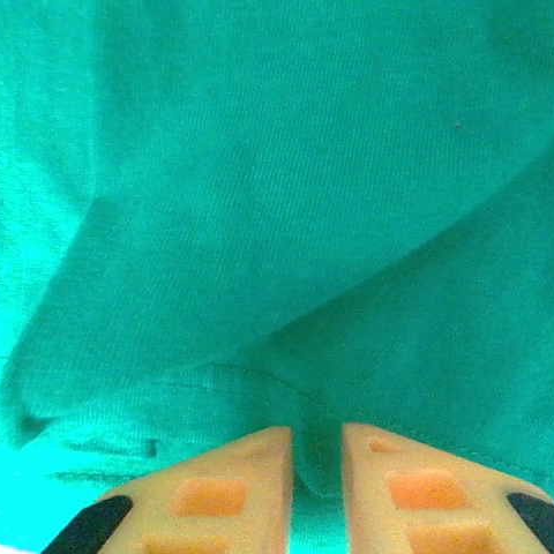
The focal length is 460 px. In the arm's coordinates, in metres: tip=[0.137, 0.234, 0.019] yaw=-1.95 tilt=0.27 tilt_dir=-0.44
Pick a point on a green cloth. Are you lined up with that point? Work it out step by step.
Green cloth: at (230, 219)
Where the gripper would land: (317, 441)
Gap right in the image ≈ -0.016 m
Gap up in the image ≈ 0.046 m
Image right, in the arm's axes = (cos(yaw), sin(yaw)) = (cos(-1.95), sin(-1.95)) = (-0.370, -0.929)
Image up, in the arm's axes = (-sin(yaw), cos(yaw)) = (0.929, -0.370)
Move = gap right × image right + gap up × image up = -0.016 × (-0.370, -0.929) + 0.046 × (0.929, -0.370) = (0.049, -0.002) m
New position = tip + move = (0.137, 0.234) + (0.049, -0.002) = (0.186, 0.232) m
Distance to move = √(0.049² + (-0.002)²) = 0.049 m
Lined up (within 0.02 m)? 0.049 ≥ 0.02, so no
